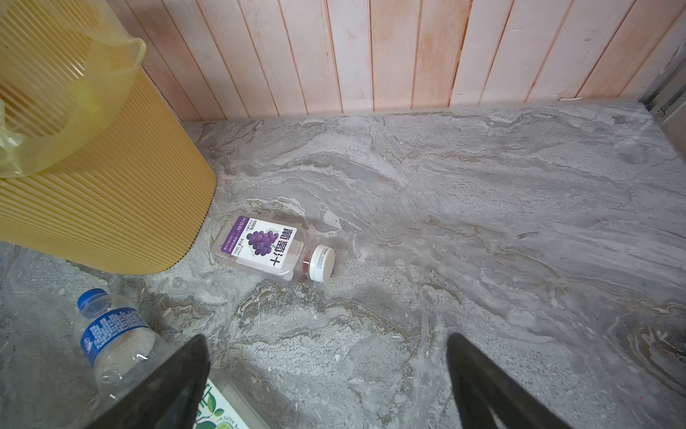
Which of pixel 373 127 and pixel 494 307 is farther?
pixel 373 127

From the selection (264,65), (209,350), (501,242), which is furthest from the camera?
(264,65)

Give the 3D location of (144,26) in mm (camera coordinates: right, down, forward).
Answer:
(-344, -326, 454)

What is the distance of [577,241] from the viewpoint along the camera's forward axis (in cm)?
26.4

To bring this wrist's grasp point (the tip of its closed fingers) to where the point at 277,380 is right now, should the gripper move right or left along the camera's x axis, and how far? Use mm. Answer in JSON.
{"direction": "left", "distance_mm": 51}

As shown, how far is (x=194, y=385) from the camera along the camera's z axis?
0.080 m

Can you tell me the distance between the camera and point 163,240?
32.9 cm

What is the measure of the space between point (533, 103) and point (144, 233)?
60.7 cm

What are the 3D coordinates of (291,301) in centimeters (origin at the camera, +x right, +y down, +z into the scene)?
(-4.3, 10.5, 29.7)

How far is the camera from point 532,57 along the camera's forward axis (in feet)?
1.180

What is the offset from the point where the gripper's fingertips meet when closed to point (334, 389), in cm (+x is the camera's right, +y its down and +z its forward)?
(1.0, 11.8, 14.7)

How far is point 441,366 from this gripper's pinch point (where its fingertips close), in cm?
20.1

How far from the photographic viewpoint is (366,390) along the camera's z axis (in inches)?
9.24

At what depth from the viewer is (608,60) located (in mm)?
343

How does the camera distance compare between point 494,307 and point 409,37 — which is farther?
point 409,37

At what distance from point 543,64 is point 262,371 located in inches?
21.94

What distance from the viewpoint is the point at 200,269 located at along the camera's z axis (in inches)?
13.73

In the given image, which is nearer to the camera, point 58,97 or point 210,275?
point 58,97

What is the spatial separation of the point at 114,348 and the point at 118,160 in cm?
18.7

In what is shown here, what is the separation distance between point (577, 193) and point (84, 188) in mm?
549

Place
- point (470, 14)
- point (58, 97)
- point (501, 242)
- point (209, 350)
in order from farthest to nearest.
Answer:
point (470, 14) → point (501, 242) → point (58, 97) → point (209, 350)

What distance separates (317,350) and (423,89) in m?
0.428

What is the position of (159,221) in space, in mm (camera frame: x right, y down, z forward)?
(-221, 14, 319)

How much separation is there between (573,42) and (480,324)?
0.393 m

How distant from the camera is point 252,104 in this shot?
53.5 cm

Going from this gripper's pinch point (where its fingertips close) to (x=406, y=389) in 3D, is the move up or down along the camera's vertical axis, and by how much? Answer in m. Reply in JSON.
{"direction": "down", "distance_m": 0.110}

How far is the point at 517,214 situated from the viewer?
29.3 cm
